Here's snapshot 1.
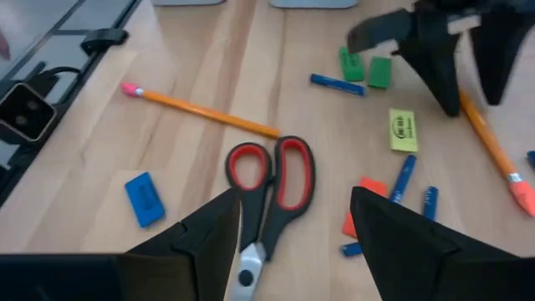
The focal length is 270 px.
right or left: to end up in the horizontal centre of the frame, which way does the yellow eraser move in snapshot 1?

Left

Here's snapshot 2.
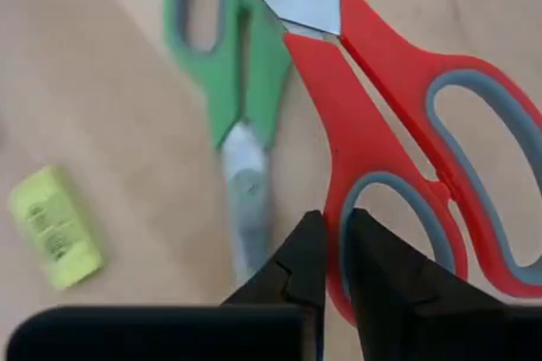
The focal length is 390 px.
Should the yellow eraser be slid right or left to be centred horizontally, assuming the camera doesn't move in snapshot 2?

Right

